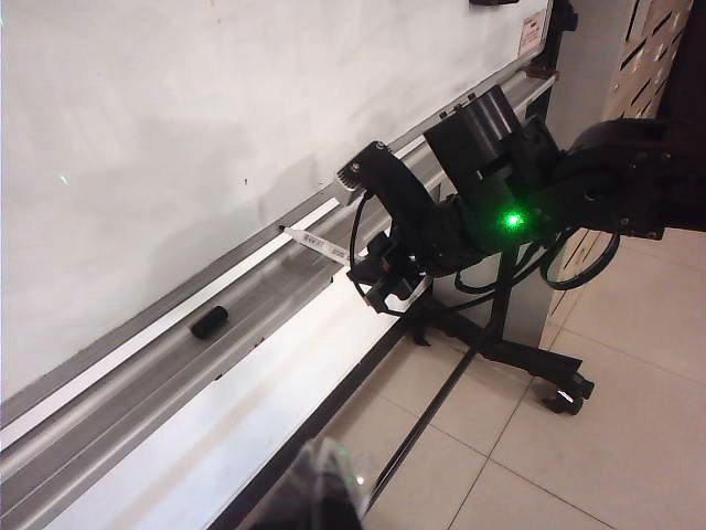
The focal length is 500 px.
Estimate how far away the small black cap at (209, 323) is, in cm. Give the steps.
Real size ≈ 3.5 cm
Endpoints: (196, 337), (225, 309)
Apparent size = √((225 − 196)² + (337 − 309)²) = 40 px
Depth = focal length × real size / apparent size = 500 × 3.5 / 40 = 43.8 cm
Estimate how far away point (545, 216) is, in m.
0.338
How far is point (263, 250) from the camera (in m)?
0.513
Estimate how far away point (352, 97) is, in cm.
54.6
